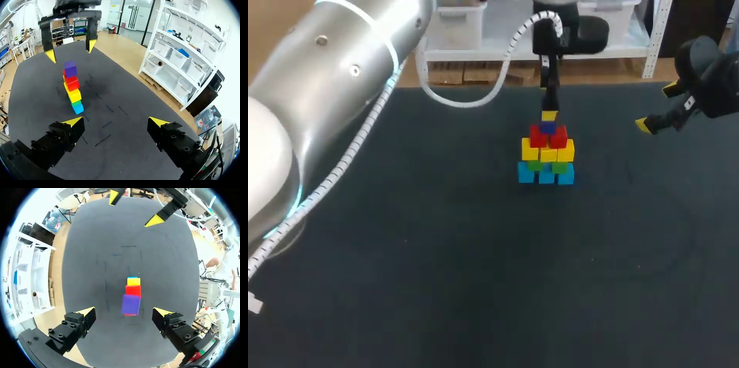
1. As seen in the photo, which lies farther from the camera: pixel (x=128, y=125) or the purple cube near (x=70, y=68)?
pixel (x=128, y=125)
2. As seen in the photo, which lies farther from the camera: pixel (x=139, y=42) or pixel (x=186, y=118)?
pixel (x=139, y=42)
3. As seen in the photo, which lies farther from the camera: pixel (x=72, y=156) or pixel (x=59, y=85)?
pixel (x=59, y=85)
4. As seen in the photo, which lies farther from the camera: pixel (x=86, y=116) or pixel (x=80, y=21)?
pixel (x=80, y=21)
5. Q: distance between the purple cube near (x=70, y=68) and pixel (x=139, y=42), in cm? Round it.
approximately 357 centimeters
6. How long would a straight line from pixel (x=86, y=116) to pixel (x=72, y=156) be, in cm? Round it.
approximately 14 centimeters
